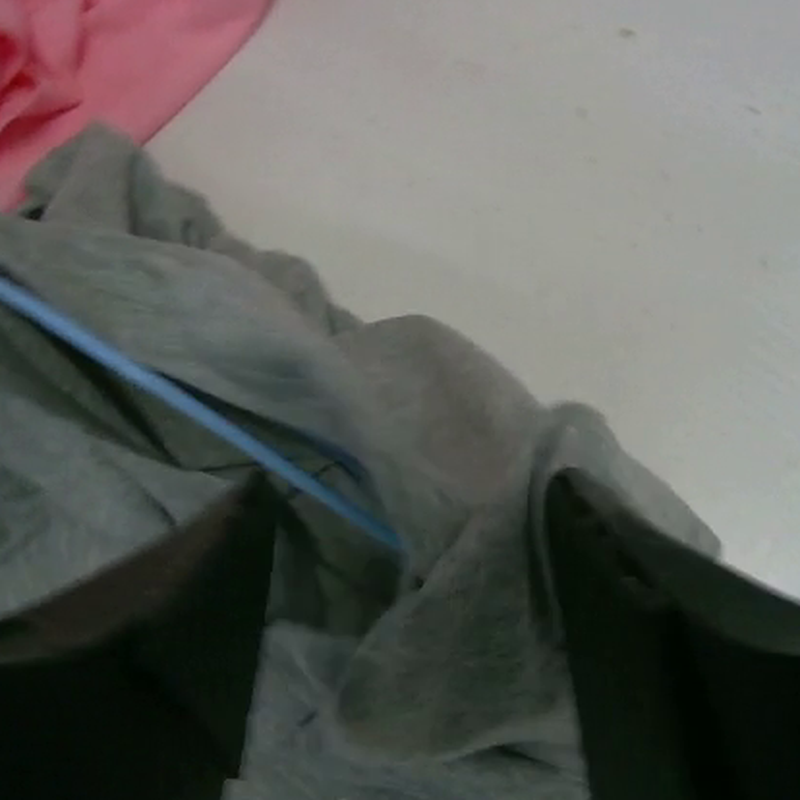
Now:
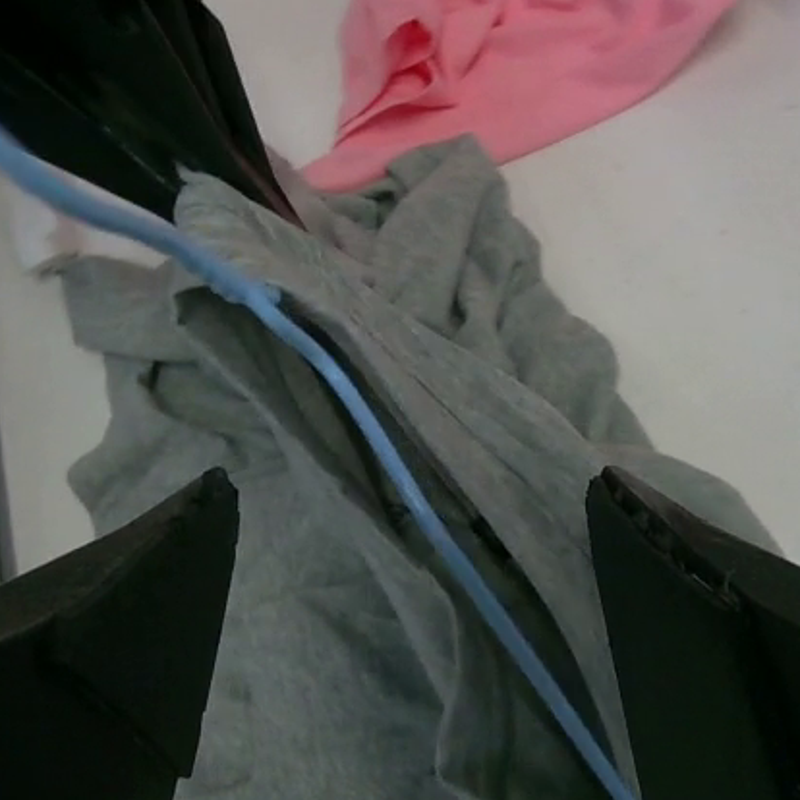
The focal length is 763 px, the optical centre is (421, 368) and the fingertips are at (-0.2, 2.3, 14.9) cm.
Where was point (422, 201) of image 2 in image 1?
[68, 201]
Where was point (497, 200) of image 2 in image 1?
[144, 171]
